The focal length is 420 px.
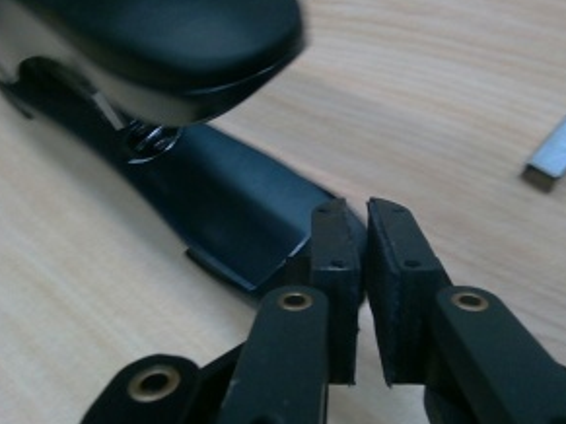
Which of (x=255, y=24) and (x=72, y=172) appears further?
(x=72, y=172)

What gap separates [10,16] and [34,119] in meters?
0.12

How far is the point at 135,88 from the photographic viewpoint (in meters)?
0.08

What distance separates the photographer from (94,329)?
158 mm

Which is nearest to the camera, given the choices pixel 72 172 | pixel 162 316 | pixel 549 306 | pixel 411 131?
pixel 549 306

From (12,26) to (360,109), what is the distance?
0.13m

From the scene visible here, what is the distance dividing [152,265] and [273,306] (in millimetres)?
111

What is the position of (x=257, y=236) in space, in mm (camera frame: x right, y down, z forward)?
(-8, 8, 148)

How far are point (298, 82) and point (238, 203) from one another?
0.08 metres

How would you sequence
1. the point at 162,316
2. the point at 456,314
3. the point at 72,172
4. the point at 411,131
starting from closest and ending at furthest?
the point at 456,314 → the point at 162,316 → the point at 411,131 → the point at 72,172

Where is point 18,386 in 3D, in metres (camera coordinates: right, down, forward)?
(-0.089, 0.059, 0.152)

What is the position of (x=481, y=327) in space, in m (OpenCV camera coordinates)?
(0.028, 0.017, 0.058)

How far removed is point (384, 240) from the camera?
0.08 metres

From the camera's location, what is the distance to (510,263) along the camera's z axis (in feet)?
0.46

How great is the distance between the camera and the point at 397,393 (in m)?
0.13

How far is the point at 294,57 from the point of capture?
71mm

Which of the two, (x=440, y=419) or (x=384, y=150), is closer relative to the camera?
(x=440, y=419)

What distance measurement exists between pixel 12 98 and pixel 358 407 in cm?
21.2

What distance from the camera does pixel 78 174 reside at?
0.20m

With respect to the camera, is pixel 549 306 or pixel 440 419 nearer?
pixel 440 419

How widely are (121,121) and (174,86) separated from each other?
0.12m

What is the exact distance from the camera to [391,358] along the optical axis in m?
0.07

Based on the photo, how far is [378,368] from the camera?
0.428ft
